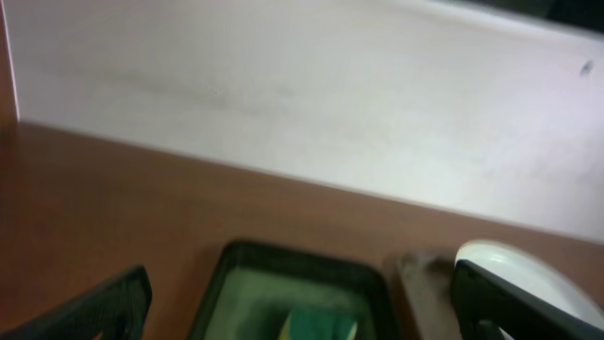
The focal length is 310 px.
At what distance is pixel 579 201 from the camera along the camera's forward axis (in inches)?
25.48

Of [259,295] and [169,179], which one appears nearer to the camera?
[259,295]

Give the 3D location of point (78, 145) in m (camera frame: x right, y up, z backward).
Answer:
(-0.421, 0.047, -0.566)

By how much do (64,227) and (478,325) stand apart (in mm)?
445

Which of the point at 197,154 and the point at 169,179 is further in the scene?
the point at 197,154

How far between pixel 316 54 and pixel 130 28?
34.1cm

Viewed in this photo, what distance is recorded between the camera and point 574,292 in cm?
43.2

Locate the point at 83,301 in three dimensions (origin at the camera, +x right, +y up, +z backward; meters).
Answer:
(-0.049, -0.029, -0.068)

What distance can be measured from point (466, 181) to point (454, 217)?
0.080 m

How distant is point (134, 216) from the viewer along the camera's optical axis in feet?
1.370

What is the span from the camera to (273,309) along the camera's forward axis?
32.5 cm

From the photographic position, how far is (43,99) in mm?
607

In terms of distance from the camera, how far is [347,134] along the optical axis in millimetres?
612

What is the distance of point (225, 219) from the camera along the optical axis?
1.502 feet

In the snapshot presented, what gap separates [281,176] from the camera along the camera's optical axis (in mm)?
643

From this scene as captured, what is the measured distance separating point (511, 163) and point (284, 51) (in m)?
0.508

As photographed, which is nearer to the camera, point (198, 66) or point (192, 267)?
point (192, 267)

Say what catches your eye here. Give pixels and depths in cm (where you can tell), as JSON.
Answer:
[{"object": "sponge", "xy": [316, 327]}, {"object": "tray", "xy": [236, 274], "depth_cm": 35.9}]
